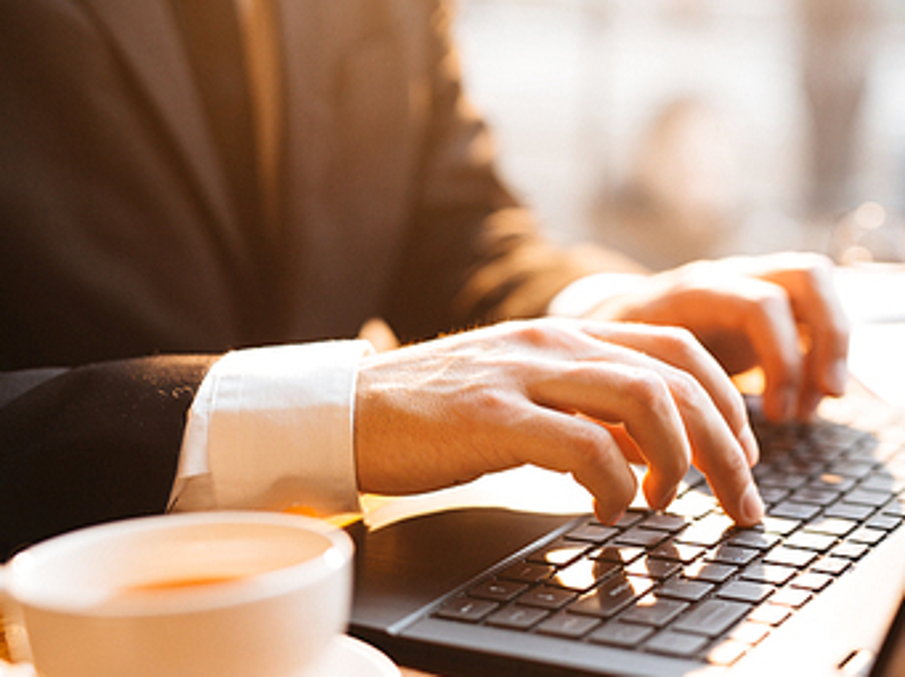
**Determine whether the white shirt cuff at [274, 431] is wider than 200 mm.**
no

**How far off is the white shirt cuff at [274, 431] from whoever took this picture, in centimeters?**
Roughly 63.3 cm from the viewpoint.

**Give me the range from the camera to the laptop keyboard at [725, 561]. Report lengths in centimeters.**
60.1 cm.

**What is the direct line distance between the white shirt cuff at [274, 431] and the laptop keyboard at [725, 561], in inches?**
Somewhere around 6.9 in.

